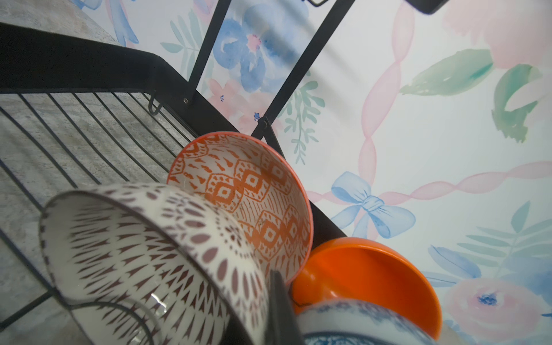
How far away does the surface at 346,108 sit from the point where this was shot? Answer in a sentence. Its depth is about 286 millimeters.
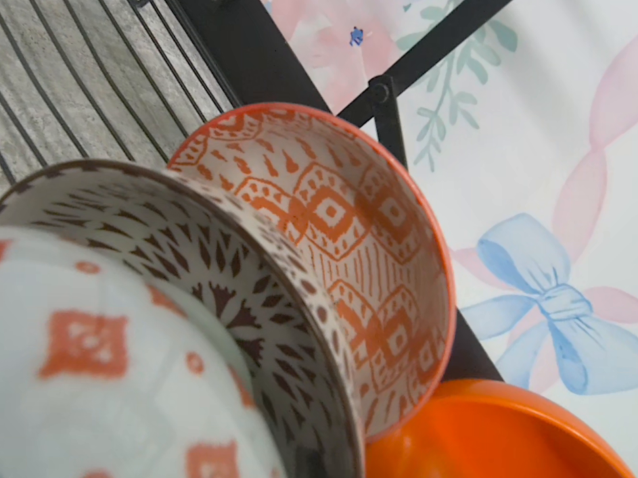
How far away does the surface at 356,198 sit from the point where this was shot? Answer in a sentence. Its depth is about 184 millimeters.
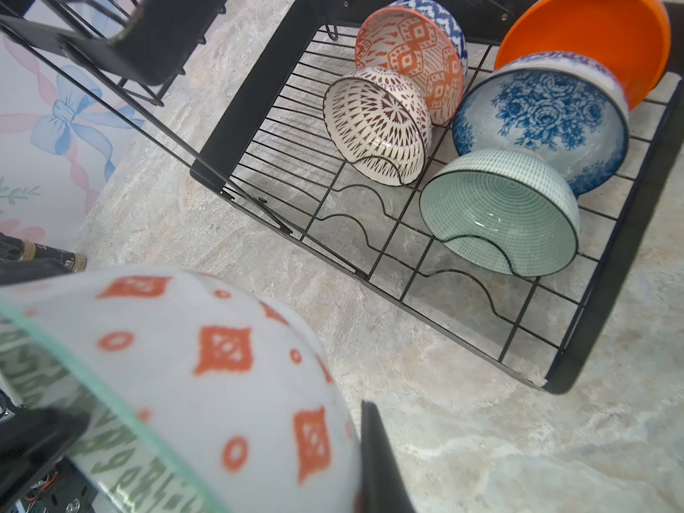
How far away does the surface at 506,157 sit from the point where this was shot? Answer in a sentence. Its depth is about 181 millimeters.
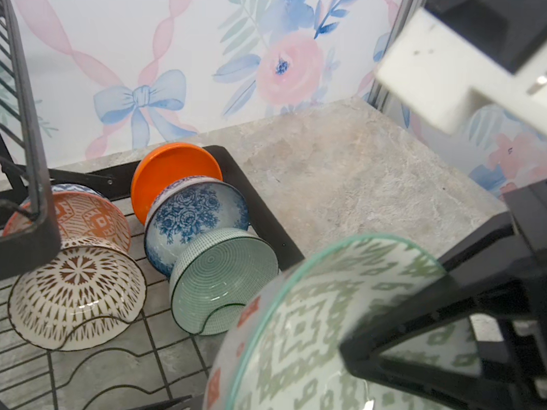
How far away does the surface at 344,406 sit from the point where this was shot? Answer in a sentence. Its depth is about 151 millimeters.
